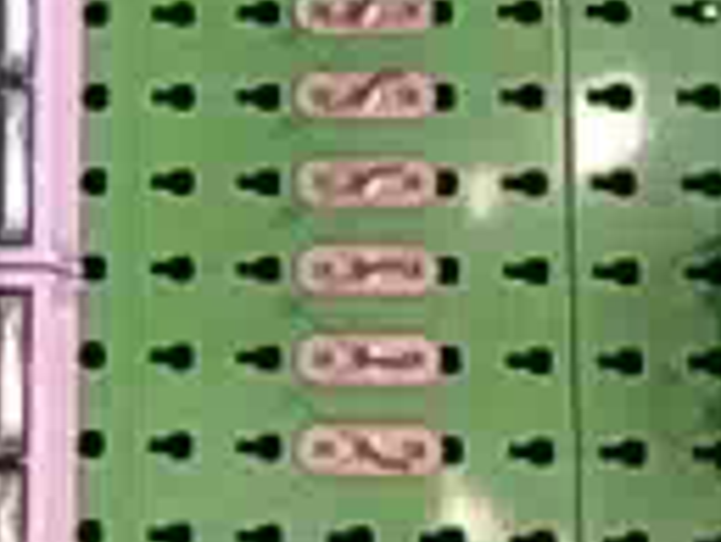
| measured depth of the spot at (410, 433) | 70.9 cm. |
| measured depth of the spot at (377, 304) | 71.1 cm. |
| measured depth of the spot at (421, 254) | 71.4 cm. |
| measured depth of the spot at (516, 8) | 73.5 cm. |
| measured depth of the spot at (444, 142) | 72.1 cm. |
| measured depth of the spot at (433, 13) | 72.6 cm. |
